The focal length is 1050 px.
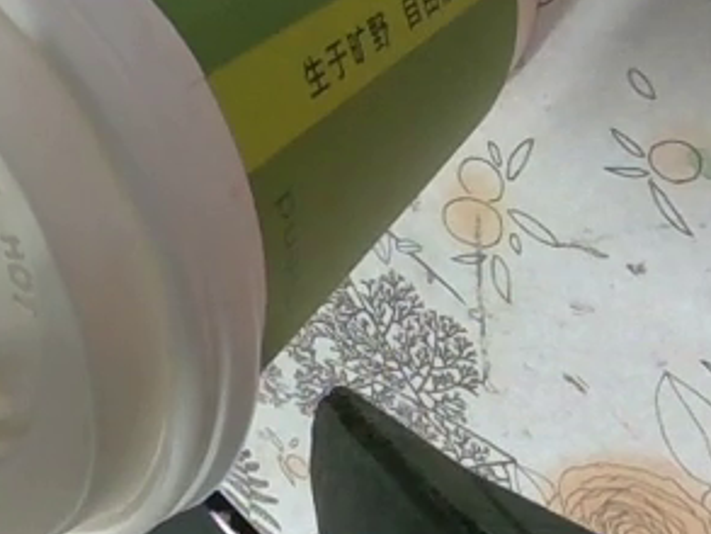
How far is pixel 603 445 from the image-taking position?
23.3cm

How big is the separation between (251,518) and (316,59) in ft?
0.72

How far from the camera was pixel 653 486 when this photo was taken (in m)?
0.23

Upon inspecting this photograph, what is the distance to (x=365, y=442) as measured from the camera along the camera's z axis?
0.391 feet

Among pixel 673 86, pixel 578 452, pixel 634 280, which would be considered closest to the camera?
pixel 673 86

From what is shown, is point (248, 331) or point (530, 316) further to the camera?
point (530, 316)

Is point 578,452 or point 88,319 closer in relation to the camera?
point 88,319

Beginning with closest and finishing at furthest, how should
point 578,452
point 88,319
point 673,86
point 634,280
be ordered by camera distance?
point 88,319 < point 673,86 < point 634,280 < point 578,452

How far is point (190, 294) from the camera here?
0.10 m

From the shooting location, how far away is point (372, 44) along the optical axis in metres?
0.14

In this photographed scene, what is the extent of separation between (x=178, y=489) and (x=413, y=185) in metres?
0.06

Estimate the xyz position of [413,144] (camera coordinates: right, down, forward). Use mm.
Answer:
(7, -17, 147)

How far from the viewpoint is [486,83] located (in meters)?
0.17

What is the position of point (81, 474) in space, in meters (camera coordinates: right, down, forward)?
(-0.029, 0.022, 0.109)

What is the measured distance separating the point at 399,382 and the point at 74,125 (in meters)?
0.17

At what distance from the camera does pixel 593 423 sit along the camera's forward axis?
23.2 centimetres

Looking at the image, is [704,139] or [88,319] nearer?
[88,319]

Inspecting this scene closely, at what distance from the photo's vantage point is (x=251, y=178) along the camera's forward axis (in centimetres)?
11.1

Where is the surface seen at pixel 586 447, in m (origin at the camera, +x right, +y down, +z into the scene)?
(0.046, 0.038, 0.236)

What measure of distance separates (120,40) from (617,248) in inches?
5.20

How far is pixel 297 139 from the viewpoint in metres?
0.12

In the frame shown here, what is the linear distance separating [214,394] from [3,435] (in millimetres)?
28

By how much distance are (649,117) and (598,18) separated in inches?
0.75
